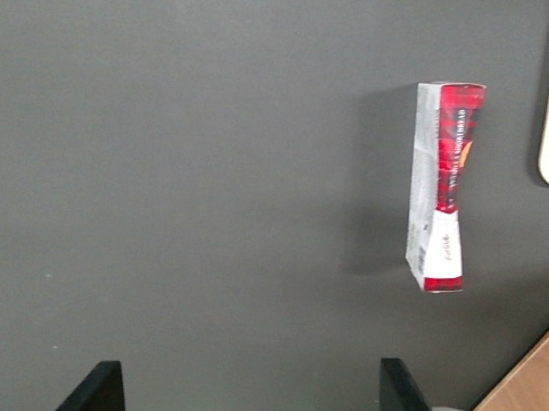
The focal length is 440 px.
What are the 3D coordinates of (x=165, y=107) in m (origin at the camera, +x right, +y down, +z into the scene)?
(-0.128, -0.115, 0.525)

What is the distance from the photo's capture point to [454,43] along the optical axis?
48.5cm

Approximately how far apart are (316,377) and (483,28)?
481 millimetres

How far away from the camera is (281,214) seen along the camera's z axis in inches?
21.61

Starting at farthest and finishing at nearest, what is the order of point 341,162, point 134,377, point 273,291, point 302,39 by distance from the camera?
point 134,377 > point 273,291 > point 341,162 > point 302,39

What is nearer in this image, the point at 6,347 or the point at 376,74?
the point at 376,74

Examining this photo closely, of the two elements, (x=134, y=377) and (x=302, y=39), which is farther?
(x=134, y=377)

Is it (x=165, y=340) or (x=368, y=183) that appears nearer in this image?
(x=368, y=183)

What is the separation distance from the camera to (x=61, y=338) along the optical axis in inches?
24.34

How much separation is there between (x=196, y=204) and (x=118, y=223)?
105mm

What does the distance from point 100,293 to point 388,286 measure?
38.4 cm

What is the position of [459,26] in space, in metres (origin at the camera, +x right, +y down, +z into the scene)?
(0.201, -0.194, 0.481)

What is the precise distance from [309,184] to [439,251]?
172 mm

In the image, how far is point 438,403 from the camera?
60.4cm

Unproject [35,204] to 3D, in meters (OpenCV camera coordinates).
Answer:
(-0.307, 0.000, 0.568)

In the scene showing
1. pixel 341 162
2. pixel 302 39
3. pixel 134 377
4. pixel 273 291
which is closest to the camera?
pixel 302 39

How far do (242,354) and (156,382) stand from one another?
13.6 centimetres

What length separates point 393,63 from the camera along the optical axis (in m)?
0.49

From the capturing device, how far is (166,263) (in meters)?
0.58

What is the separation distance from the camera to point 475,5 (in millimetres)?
475

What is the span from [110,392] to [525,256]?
544 mm

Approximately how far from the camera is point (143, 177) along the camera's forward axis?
1.801ft

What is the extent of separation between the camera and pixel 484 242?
539 millimetres
